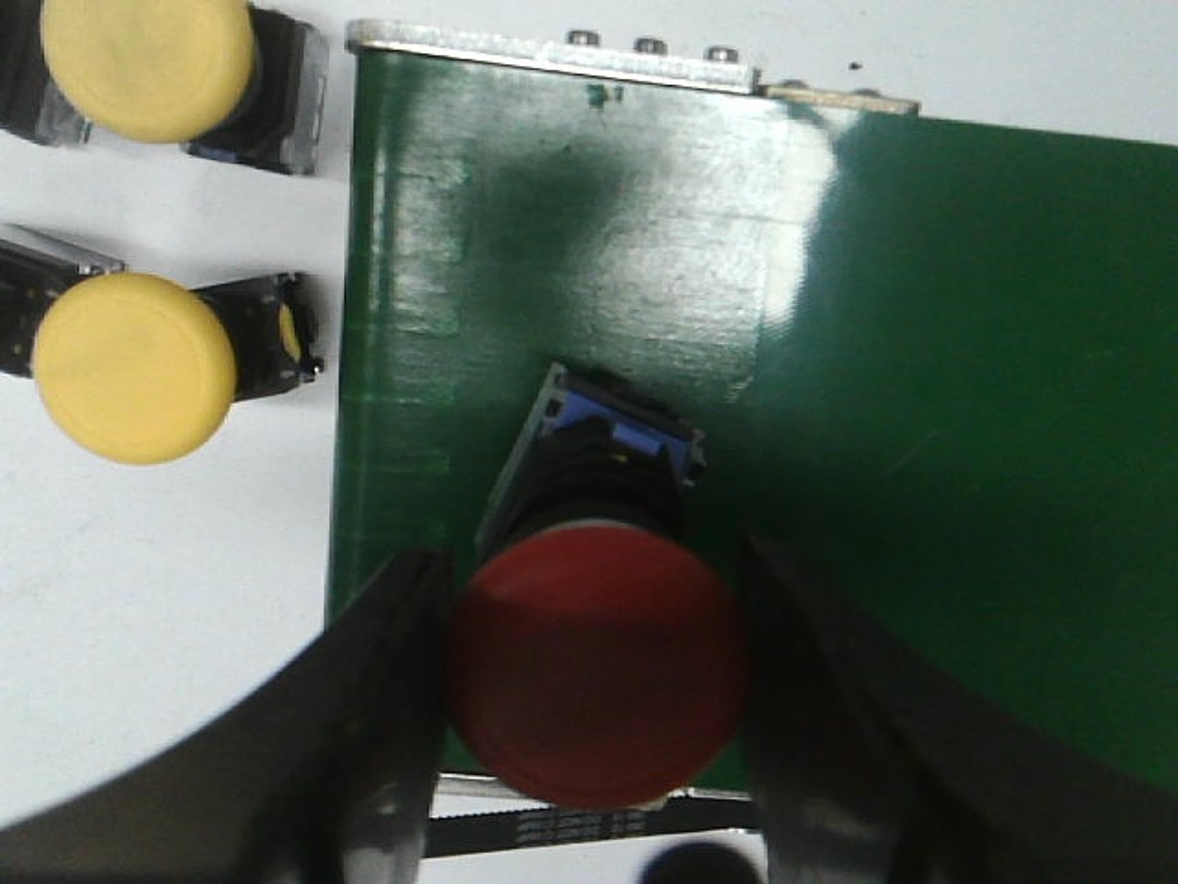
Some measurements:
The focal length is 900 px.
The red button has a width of 0.038 meters.
